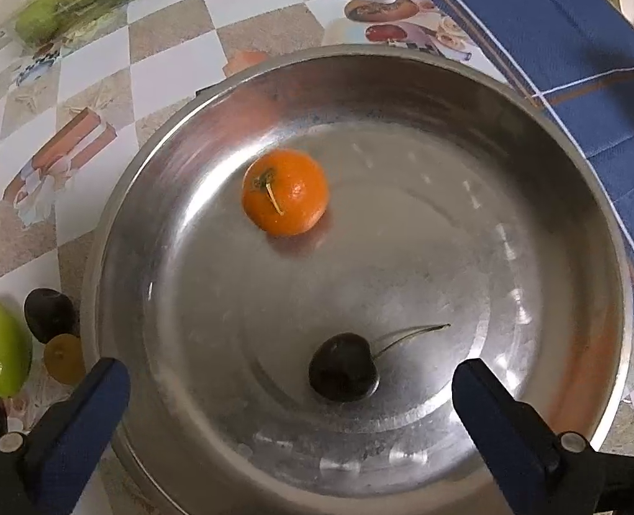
Please tell me the depth of the surface at (323, 87) as seen from the camera.

17.7 centimeters.

How much distance separates the camera from the surface at (22, 332)?

16.1 centimeters.

Could you estimate how far the surface at (52, 327) is from the camera?

15.5 centimeters.

What depth would a depth sensor at the camera report for the surface at (407, 365)?

15.4 centimeters.

what depth is the surface at (305, 193) at

15.2 centimeters.

